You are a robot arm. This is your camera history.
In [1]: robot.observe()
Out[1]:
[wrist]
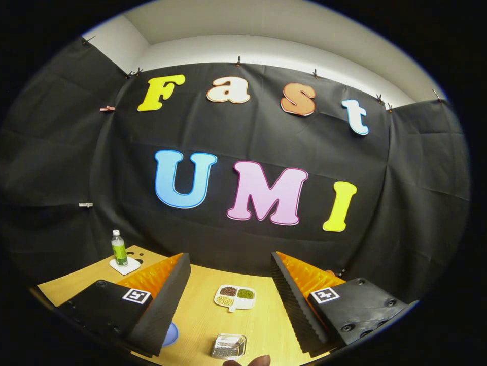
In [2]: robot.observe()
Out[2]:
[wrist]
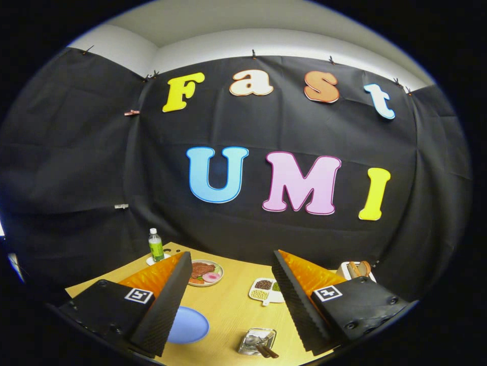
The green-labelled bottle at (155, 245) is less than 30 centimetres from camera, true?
no
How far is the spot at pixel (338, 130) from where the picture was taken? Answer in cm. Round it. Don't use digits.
sixty-eight centimetres
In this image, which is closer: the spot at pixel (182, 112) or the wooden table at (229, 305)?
the wooden table at (229, 305)
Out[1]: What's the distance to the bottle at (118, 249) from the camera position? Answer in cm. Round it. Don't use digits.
fifty-three centimetres
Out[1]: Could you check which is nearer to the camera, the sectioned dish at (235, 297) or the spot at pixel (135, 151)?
the sectioned dish at (235, 297)
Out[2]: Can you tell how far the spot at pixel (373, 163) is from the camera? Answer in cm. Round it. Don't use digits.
sixty-four centimetres
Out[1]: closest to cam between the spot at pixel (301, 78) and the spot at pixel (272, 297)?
the spot at pixel (272, 297)
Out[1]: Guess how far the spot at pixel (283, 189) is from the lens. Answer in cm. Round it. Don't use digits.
seventy-eight centimetres
